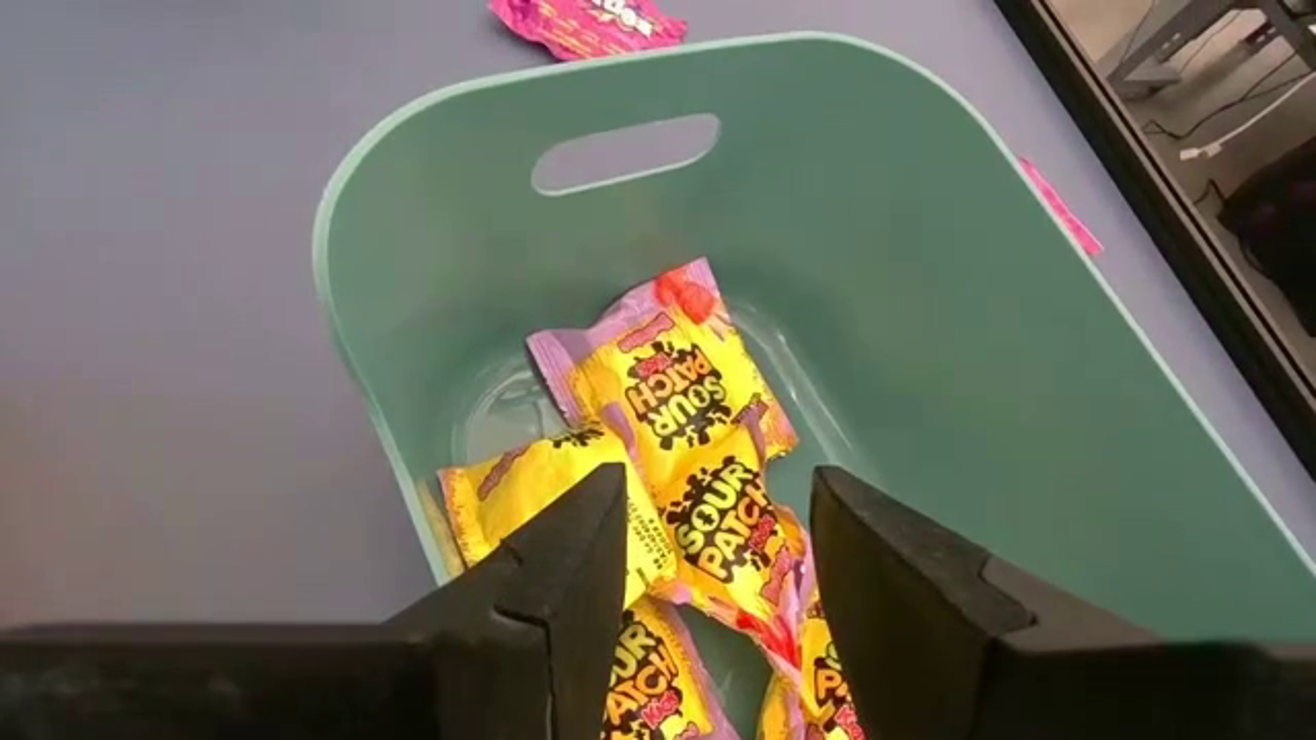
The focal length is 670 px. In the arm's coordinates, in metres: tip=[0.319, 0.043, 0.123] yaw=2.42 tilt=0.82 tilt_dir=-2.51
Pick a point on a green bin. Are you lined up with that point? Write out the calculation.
Green bin: pixel (975, 383)
Spot straight below the gripper: (606, 585)
Error right in the picture ≈ 0.112 m
Error up in the picture ≈ 0.062 m
Picture right, in the arm's axes = (cos(yaw), sin(yaw)) = (cos(2.42), sin(2.42)) = (-0.751, 0.661)
Picture up, in the arm's axes = (-sin(yaw), cos(yaw)) = (-0.661, -0.751)
Move = error right × picture right + error up × picture up = 0.112 × (-0.751, 0.661) + 0.062 × (-0.661, -0.751) = (-0.125, 0.027) m
New position = tip + move = (0.319, 0.043) + (-0.125, 0.027) = (0.194, 0.070) m
Distance to move = √((-0.125)² + 0.027²) = 0.128 m
Lined up (within 0.02 m)? 0.128 ≥ 0.02, so no
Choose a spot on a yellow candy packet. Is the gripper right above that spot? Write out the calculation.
Yellow candy packet: pixel (500, 490)
Spot straight below the gripper: (606, 585)
Error right in the picture ≈ -0.039 m
Error up in the picture ≈ 0.024 m
Picture right, in the arm's axes = (cos(yaw), sin(yaw)) = (cos(2.42), sin(2.42)) = (-0.751, 0.661)
Picture up, in the arm's axes = (-sin(yaw), cos(yaw)) = (-0.661, -0.751)
Move = error right × picture right + error up × picture up = -0.039 × (-0.751, 0.661) + 0.024 × (-0.661, -0.751) = (0.013, -0.044) m
New position = tip + move = (0.319, 0.043) + (0.013, -0.044) = (0.332, -0.001) m
Distance to move = √(0.013² + (-0.044)²) = 0.046 m
Lined up (within 0.02 m)? 0.046 ≥ 0.02, so no
